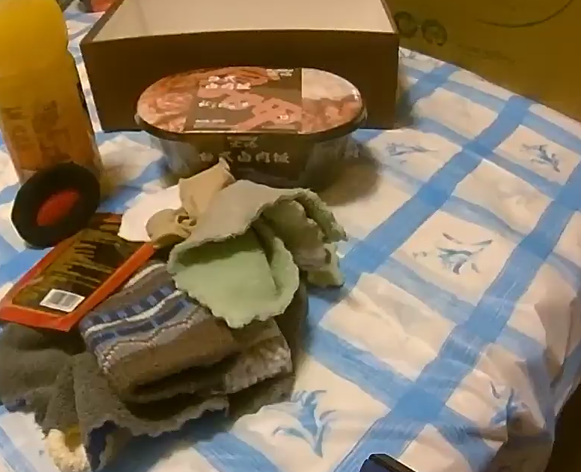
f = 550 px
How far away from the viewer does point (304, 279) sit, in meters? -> 0.451 meters
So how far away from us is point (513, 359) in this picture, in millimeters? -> 393 millimeters
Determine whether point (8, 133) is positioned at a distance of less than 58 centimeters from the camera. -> yes
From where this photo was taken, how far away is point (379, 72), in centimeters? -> 58.3 centimeters
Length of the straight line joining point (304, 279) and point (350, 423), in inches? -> 5.2 inches
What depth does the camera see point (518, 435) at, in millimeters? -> 376 millimeters
